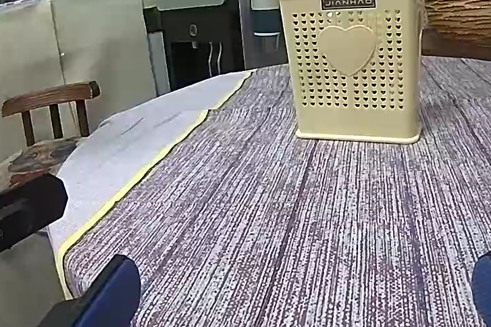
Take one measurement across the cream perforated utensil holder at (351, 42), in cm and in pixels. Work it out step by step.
Physical span ~ 13.1 cm
Edges: (290, 65), (419, 65)
Apparent span = 419 - 290 = 129 px
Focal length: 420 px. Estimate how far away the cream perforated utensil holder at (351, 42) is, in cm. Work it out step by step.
Distance from the camera = focal length * physical span / apparent span = 420 * 13.1 / 129 = 42.7 cm
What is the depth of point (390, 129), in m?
0.41
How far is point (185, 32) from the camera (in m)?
1.14
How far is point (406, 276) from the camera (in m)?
0.22
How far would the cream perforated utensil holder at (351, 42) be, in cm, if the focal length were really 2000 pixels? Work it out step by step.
Distance from the camera = focal length * physical span / apparent span = 2000 * 13.1 / 129 = 203.1 cm
